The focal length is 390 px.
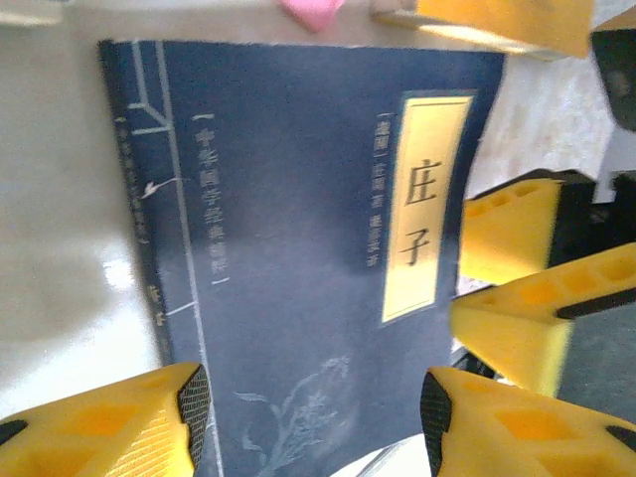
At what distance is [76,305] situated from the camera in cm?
10.0

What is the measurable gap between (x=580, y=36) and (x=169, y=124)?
0.279 m

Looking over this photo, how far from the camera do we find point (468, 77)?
139 millimetres

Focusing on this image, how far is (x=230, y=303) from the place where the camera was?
12.1 centimetres

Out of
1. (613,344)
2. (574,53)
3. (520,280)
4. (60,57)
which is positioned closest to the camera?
(60,57)

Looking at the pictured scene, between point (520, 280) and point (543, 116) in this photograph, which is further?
point (543, 116)

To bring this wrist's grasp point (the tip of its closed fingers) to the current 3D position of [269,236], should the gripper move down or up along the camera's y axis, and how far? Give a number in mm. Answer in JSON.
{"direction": "up", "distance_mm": 36}

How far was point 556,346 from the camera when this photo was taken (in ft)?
0.369

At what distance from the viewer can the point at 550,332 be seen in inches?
4.37

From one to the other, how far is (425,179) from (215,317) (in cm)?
9.3

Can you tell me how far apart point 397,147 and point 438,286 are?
7.6 cm

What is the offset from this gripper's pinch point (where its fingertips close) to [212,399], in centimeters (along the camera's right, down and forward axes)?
(-3.4, 1.8, 3.6)

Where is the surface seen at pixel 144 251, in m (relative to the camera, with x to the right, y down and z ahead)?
(-0.045, 0.003, 0.104)

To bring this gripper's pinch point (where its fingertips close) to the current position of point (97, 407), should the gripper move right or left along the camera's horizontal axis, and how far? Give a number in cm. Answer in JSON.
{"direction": "left", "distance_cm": 4.0}

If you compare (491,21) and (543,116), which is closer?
(491,21)

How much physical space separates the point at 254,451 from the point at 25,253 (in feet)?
0.361

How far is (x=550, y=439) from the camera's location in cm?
6.0

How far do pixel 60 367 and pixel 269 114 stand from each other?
0.286ft

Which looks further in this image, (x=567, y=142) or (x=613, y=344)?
(x=567, y=142)

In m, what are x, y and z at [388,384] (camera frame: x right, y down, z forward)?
(0.037, 0.068, 0.187)

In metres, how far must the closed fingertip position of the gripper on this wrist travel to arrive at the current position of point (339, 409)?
0.091

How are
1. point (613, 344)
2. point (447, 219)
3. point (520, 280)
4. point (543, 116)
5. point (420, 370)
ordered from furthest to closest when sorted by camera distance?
1. point (543, 116)
2. point (420, 370)
3. point (447, 219)
4. point (520, 280)
5. point (613, 344)

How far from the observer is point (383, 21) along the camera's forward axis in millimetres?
147

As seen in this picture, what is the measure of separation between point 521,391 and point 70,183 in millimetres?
108

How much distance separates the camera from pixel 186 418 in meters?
0.081

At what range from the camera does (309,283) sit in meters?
0.137

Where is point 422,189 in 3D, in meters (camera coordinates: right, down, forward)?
(0.043, -0.020, 0.152)
